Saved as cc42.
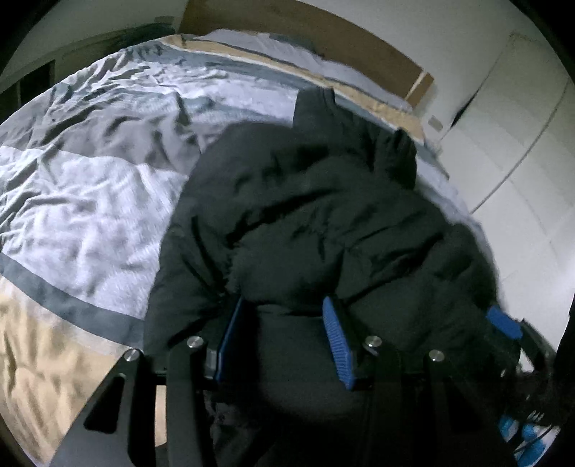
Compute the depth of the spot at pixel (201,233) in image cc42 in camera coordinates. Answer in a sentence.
Along the camera's viewing axis, the spot at pixel (201,233) in image cc42 is 12.5 cm out.
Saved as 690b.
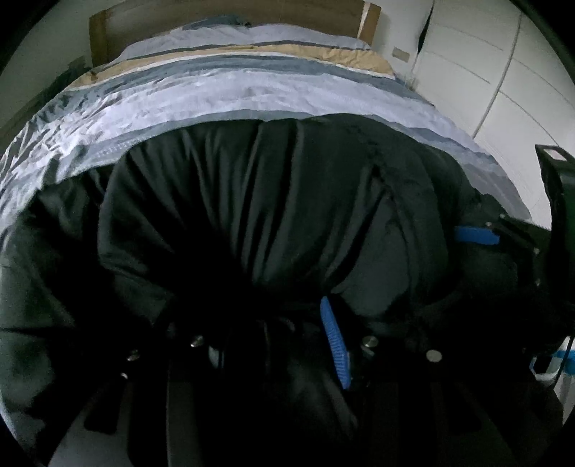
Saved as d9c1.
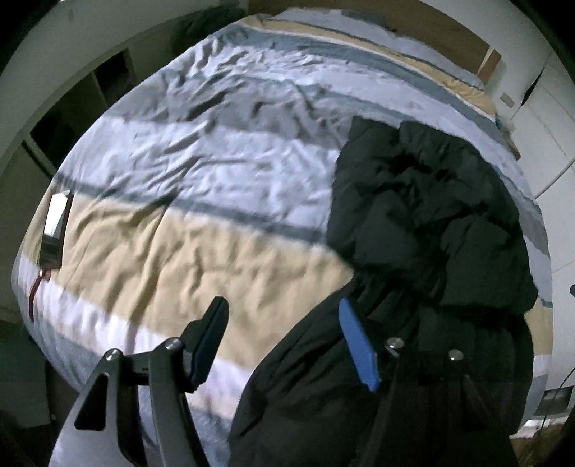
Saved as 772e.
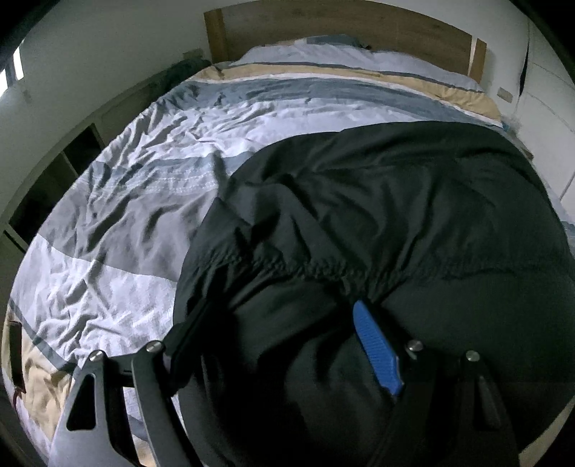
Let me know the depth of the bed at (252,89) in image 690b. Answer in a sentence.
Looking through the camera, the bed at (252,89) in image 690b is about 35.9 cm away.
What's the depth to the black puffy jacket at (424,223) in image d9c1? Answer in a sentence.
The black puffy jacket at (424,223) in image d9c1 is at a depth of 24.0 cm.
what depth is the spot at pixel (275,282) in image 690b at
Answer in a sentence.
Relative to the camera, the spot at pixel (275,282) in image 690b sits at a depth of 10.9 cm.
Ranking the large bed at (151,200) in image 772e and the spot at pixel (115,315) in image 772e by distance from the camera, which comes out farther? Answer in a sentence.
Of the large bed at (151,200) in image 772e and the spot at pixel (115,315) in image 772e, the camera is farther from the large bed at (151,200) in image 772e.
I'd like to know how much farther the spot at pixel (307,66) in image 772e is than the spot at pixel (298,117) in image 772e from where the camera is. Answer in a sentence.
The distance from the camera to the spot at pixel (307,66) in image 772e exceeds that to the spot at pixel (298,117) in image 772e by 32.8 cm.
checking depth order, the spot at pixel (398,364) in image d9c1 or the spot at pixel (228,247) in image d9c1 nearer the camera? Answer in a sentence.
Of the spot at pixel (398,364) in image d9c1 and the spot at pixel (228,247) in image d9c1, nearest the camera position is the spot at pixel (398,364) in image d9c1.
